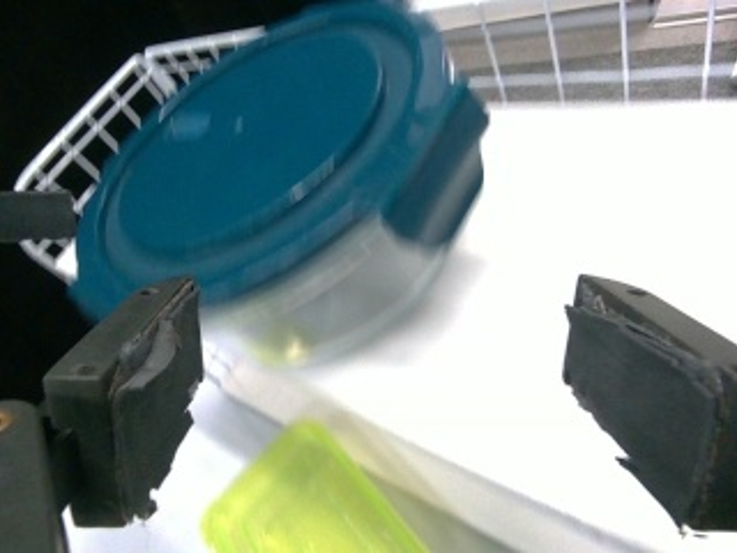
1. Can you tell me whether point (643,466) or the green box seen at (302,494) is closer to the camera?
Point (643,466)
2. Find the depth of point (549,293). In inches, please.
About 15 in
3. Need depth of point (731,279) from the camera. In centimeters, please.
About 34 cm
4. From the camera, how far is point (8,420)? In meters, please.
About 0.06 m
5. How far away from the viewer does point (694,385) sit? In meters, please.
About 0.07 m
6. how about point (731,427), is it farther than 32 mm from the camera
Yes
